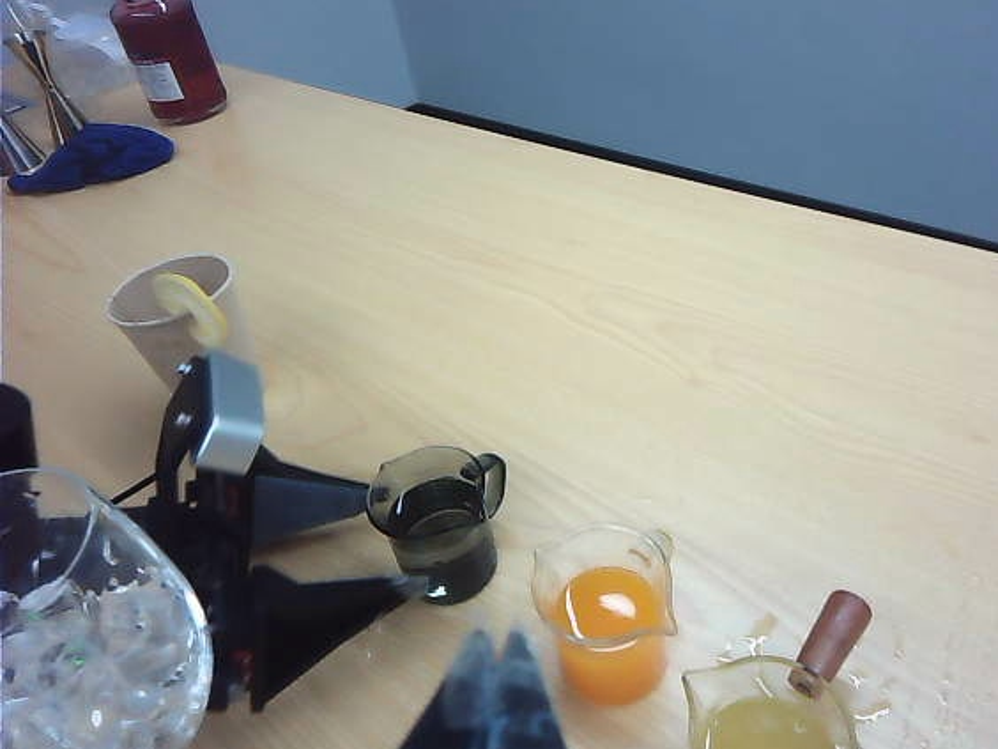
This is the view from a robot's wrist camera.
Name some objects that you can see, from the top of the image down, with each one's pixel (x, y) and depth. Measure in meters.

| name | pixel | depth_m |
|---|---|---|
| metal jigger | [27, 45] | 0.865 |
| clear plastic bag | [87, 59] | 1.024 |
| blue cloth | [98, 153] | 0.848 |
| metal jigger | [18, 154] | 0.888 |
| lemon slice | [174, 293] | 0.476 |
| white cup | [165, 340] | 0.488 |
| glass of orange juice | [604, 592] | 0.361 |

